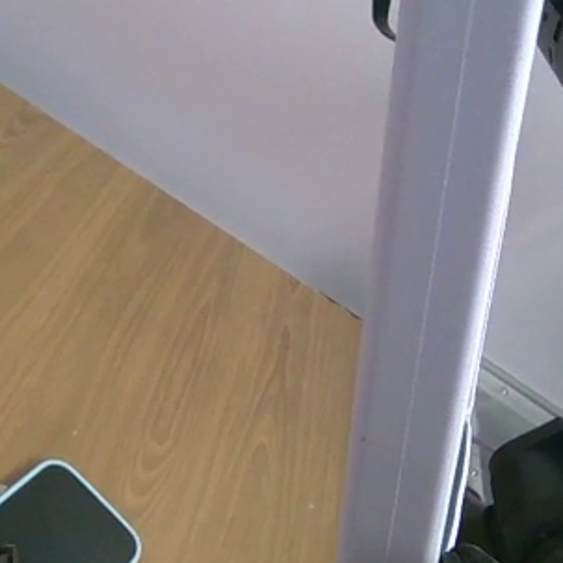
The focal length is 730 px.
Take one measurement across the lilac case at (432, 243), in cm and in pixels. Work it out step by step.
Actual size ~ 1.3 cm
Edges: (376, 234), (497, 255)
Size in the image = sqrt((497 - 376)**2 + (255 - 234)**2) = 123 px
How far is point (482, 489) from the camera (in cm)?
62.0
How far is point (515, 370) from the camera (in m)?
0.78
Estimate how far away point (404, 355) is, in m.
0.08
